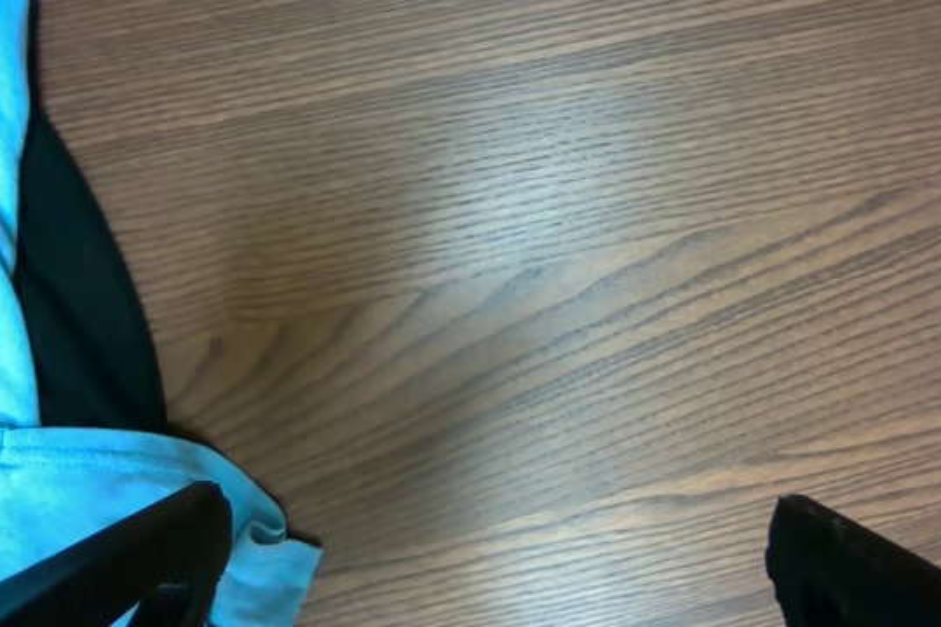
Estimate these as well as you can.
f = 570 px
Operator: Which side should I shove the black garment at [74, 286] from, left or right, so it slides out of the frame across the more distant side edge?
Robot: Left.
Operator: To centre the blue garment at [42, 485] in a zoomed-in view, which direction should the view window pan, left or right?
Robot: Left.
